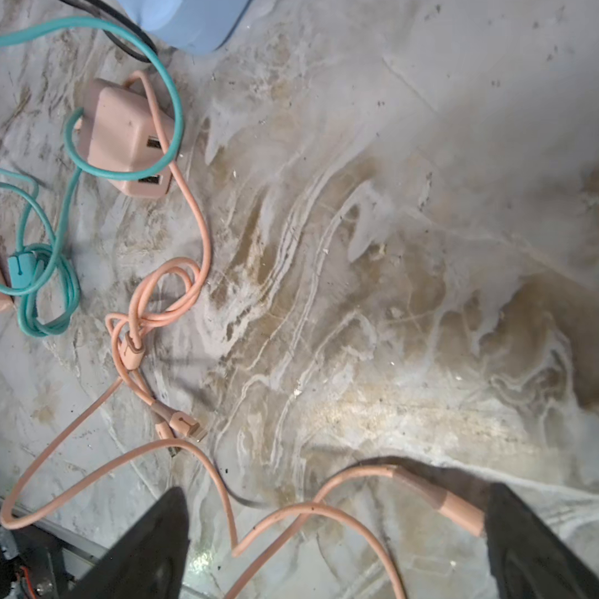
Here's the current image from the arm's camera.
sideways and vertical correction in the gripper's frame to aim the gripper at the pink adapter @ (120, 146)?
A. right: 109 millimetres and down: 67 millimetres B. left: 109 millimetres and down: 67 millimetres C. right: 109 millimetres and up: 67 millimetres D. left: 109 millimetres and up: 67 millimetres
D. left: 109 millimetres and up: 67 millimetres
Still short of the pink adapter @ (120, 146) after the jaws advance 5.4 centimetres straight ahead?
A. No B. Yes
B. Yes
